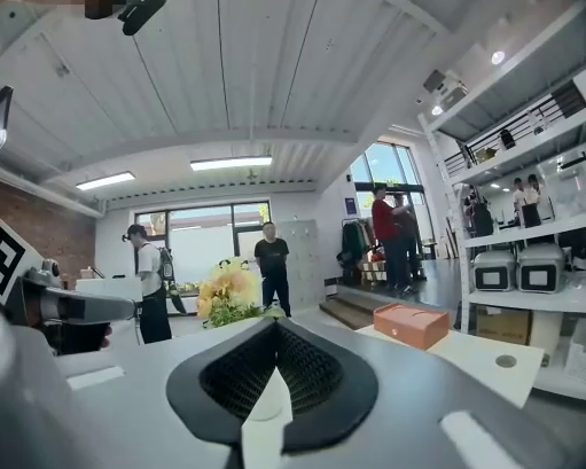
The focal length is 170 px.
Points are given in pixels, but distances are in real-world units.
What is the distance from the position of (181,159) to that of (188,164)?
0.18 metres

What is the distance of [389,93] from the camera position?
1650 millimetres

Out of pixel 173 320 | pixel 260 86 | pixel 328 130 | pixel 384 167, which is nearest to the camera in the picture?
pixel 260 86

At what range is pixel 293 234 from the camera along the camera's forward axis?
351.8 centimetres

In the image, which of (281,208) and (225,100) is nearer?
(225,100)

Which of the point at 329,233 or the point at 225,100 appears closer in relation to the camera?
the point at 225,100

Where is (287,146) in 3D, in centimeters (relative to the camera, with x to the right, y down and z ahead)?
(-7.6, -145.5, 266.1)

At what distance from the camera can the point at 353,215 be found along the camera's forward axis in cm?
435.7

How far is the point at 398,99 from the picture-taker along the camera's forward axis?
5.141 ft

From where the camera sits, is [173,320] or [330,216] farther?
[330,216]

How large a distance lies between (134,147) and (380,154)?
641.4cm

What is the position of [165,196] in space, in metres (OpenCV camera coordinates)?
(-2.906, -0.869, 3.311)

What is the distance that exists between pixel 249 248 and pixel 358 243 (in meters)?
2.50

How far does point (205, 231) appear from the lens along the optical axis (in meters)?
3.77

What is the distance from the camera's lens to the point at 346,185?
14.711ft

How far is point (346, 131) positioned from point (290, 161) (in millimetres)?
1160

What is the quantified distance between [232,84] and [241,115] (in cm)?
46.9

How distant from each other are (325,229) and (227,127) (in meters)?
3.00

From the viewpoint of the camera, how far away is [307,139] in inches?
89.56

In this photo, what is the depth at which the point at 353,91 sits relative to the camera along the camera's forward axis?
5.513 feet

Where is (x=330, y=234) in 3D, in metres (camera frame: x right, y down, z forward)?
(0.910, 0.003, 4.141)

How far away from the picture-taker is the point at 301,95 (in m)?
1.69

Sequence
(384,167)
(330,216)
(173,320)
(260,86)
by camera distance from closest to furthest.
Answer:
(260,86), (173,320), (330,216), (384,167)
